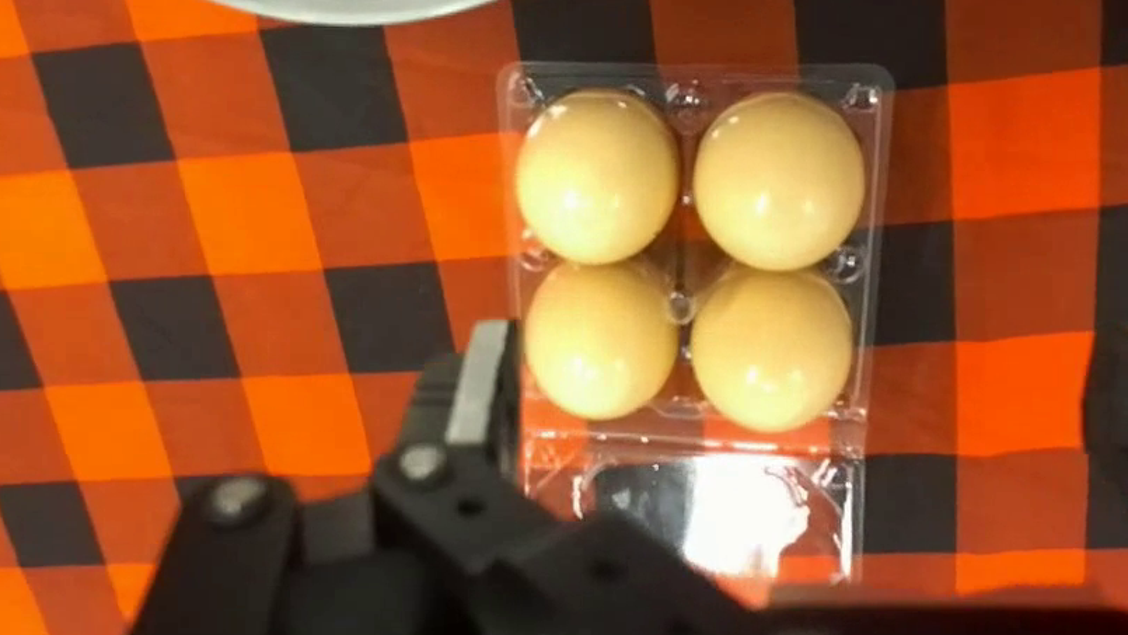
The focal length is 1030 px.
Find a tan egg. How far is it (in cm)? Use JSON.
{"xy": [781, 166], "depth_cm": 25.4}
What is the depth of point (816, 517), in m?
0.34
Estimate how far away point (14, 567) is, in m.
0.42
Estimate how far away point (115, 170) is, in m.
0.34
